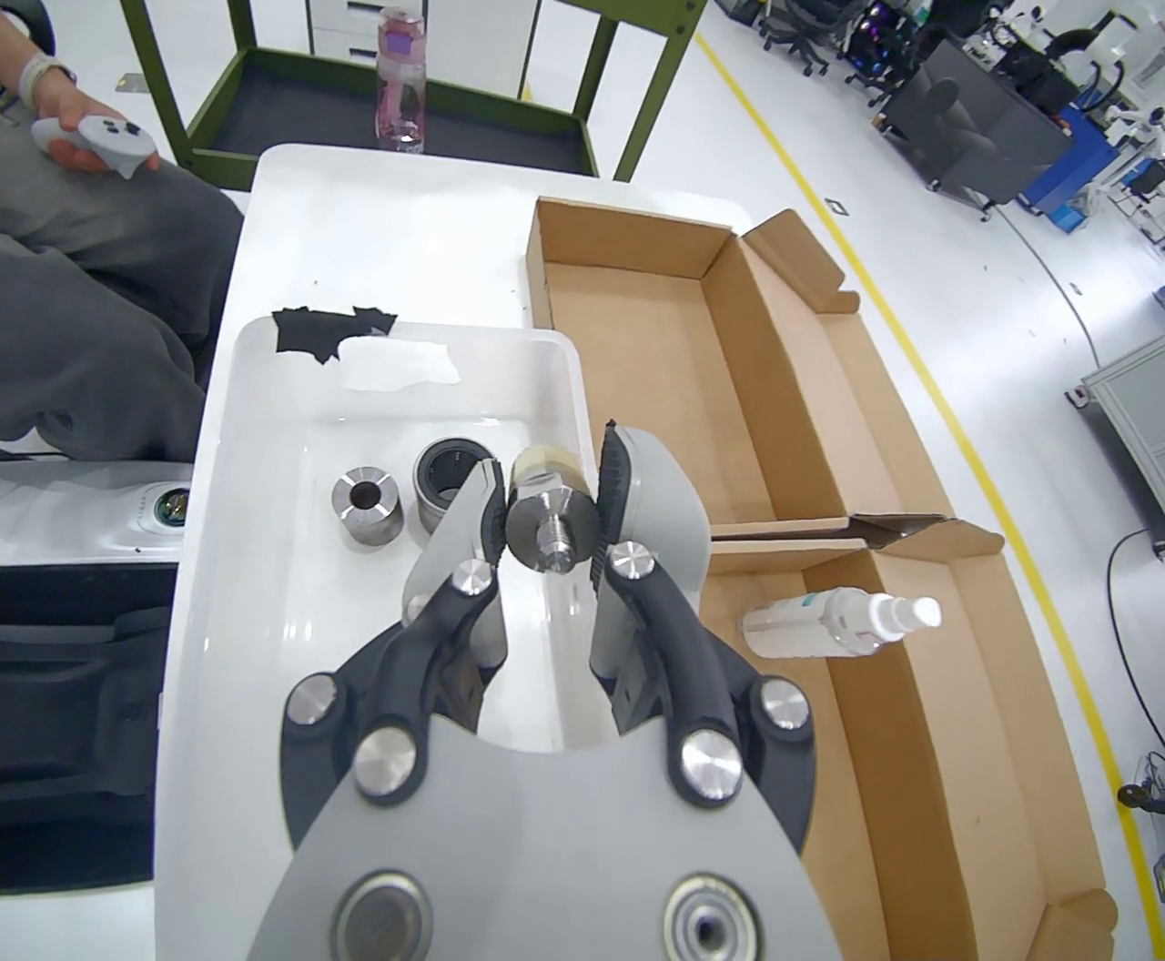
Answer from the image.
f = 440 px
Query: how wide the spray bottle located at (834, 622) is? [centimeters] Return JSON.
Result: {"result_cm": 4.2}
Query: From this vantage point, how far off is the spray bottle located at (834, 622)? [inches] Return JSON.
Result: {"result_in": 9.9}
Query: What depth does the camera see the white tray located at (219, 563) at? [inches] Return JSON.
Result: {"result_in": 9.0}
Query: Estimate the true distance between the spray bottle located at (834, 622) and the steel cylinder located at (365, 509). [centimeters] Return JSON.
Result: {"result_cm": 29.5}
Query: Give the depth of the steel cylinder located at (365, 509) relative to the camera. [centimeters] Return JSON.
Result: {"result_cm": 27.6}
